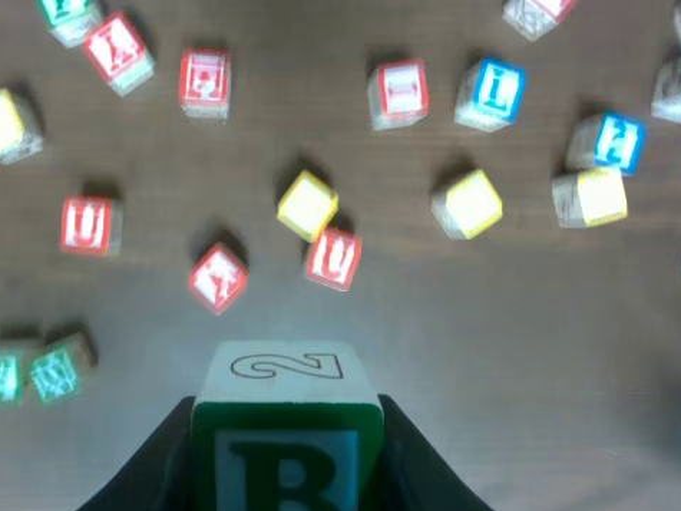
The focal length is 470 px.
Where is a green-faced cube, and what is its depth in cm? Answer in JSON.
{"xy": [60, 368], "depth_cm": 30.4}
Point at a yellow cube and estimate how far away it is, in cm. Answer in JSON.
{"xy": [308, 205], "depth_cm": 30.1}
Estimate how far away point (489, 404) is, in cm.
34.6
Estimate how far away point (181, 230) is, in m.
0.330
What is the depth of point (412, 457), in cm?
6.5
